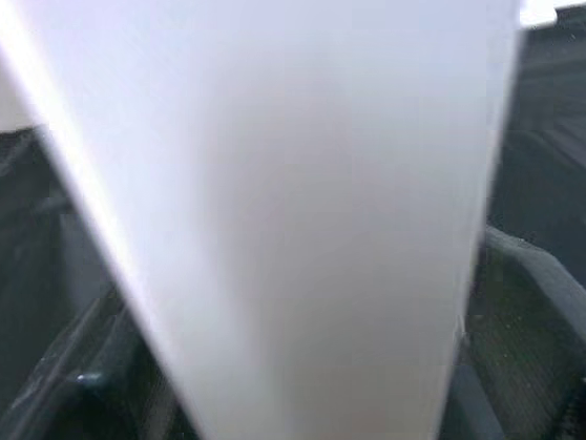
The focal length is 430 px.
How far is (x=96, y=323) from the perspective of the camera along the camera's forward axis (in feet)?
0.204

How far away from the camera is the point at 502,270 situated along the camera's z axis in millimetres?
72

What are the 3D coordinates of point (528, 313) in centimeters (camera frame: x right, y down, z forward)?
(3.7, 1.4, 6.6)

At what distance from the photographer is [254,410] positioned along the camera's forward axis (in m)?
0.064

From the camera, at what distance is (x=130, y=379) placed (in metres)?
0.059

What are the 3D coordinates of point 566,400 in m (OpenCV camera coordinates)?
(0.037, 0.024, 0.058)

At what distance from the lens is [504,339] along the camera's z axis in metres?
0.071

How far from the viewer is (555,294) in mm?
63

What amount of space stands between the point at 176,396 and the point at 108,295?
0.019m

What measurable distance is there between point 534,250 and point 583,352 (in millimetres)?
19

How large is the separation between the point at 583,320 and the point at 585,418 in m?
0.013

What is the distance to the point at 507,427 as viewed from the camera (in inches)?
2.73

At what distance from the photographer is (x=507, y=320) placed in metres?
0.070

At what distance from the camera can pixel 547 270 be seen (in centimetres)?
6.7

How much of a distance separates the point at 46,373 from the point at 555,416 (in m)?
0.071

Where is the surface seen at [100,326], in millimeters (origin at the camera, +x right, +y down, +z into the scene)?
(-28, 15, 62)
